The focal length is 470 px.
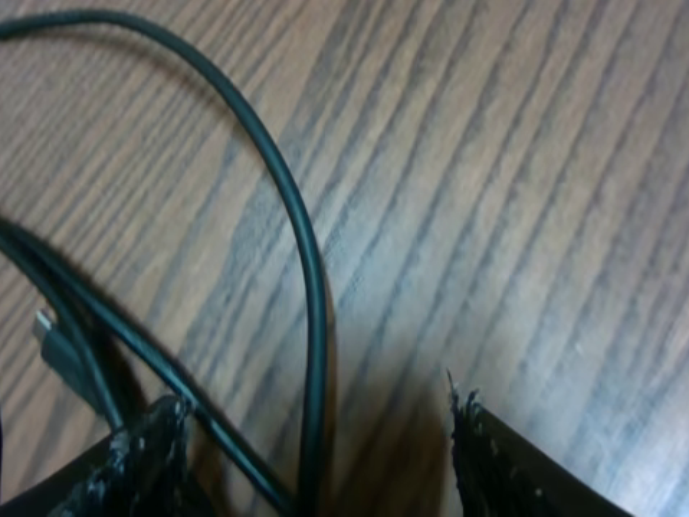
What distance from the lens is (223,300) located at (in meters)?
0.12

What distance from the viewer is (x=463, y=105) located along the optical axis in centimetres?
12.3

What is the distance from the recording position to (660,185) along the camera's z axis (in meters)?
0.11

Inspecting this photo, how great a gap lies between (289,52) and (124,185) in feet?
0.19

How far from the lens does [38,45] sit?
14.0 centimetres

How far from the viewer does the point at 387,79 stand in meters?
0.13

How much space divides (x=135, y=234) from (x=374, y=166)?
0.07m

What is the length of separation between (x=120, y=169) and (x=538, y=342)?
4.60 inches

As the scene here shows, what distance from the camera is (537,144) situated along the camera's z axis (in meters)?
0.12

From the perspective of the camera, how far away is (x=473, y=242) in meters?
0.11

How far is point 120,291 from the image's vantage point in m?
0.12

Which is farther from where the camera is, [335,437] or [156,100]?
[156,100]

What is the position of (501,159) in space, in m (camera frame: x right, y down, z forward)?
(0.039, -0.025, 0.119)

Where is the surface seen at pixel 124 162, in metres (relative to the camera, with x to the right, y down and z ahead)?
(-0.062, -0.027, 0.128)

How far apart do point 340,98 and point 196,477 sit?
0.333 feet

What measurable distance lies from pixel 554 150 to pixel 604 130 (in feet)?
0.04

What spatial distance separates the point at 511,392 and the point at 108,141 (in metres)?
0.12

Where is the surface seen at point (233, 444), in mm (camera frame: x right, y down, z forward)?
(-26, 43, 106)

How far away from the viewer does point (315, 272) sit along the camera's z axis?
0.11m

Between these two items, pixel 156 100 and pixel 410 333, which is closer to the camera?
pixel 410 333

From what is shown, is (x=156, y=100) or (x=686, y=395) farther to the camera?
(x=156, y=100)
